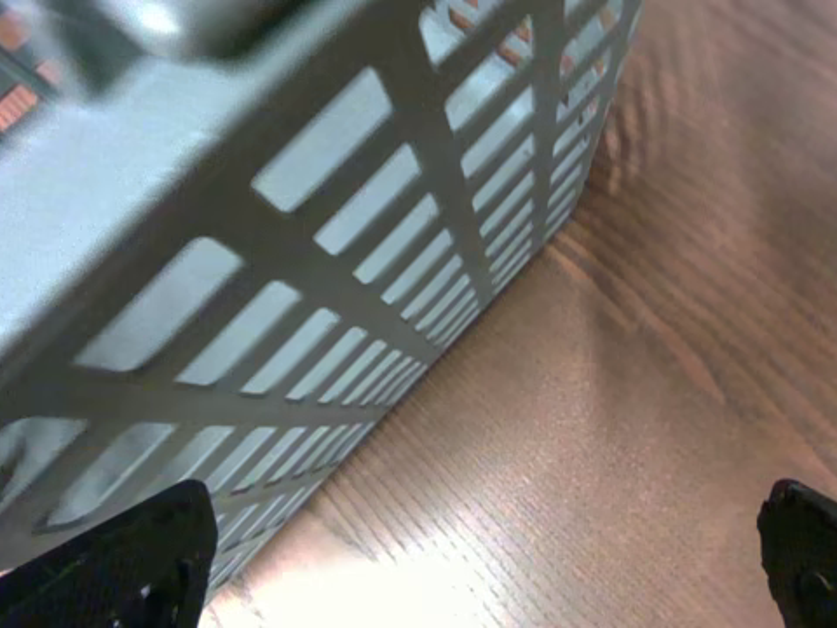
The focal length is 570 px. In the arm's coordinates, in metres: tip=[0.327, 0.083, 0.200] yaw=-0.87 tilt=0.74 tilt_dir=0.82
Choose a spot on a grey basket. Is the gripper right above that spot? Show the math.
Grey basket: pixel (224, 246)
Spot straight below the gripper: (520, 487)
Error right in the image ≈ -0.036 m
Error up in the image ≈ 0.040 m
Image right, in the arm's axes = (cos(yaw), sin(yaw)) = (cos(-0.87), sin(-0.87)) = (0.645, -0.764)
Image up, in the arm's axes = (-sin(yaw), cos(yaw)) = (0.764, 0.645)
Move = error right × image right + error up × image up = -0.036 × (0.645, -0.764) + 0.040 × (0.764, 0.645) = (0.007, 0.053) m
New position = tip + move = (0.327, 0.083) + (0.007, 0.053) = (0.334, 0.136) m
Distance to move = √(0.007² + 0.053²) = 0.053 m
Lined up (within 0.02 m)? 0.053 ≥ 0.02, so no
